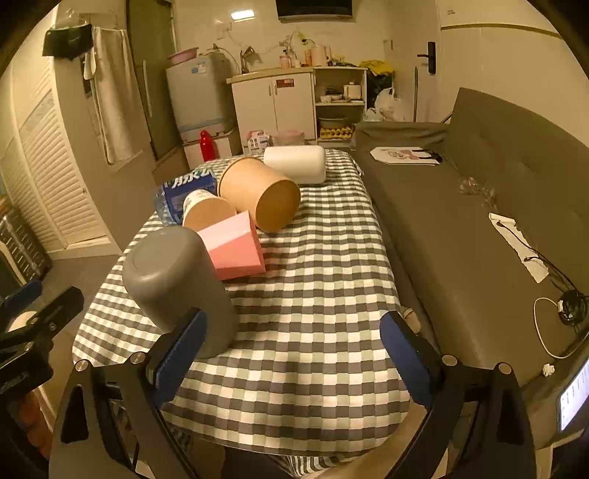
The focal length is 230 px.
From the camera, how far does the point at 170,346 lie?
0.072m

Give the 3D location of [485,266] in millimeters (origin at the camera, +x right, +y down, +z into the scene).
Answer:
(513, 51, 449)

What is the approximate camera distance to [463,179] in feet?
2.615

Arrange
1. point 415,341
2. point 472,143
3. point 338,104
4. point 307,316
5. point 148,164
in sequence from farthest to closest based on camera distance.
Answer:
point 338,104, point 148,164, point 472,143, point 307,316, point 415,341

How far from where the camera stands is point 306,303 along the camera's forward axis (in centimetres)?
21.2

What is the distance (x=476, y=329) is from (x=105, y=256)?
1.796 meters

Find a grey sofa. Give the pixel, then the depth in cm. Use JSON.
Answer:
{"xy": [479, 221], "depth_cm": 58.1}

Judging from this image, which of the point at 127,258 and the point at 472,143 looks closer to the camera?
the point at 127,258

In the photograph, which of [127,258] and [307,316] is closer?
[127,258]

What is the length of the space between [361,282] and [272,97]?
196.6cm

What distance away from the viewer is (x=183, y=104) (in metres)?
1.532

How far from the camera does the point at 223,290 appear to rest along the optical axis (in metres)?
0.174

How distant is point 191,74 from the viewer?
4.419ft

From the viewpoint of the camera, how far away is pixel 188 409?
0.136m

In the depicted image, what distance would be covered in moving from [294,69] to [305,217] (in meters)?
1.851

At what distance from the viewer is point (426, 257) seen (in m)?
0.530

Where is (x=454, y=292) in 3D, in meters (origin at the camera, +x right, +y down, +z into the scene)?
(0.370, 0.103, 0.423)

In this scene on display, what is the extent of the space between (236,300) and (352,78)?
89.69 inches
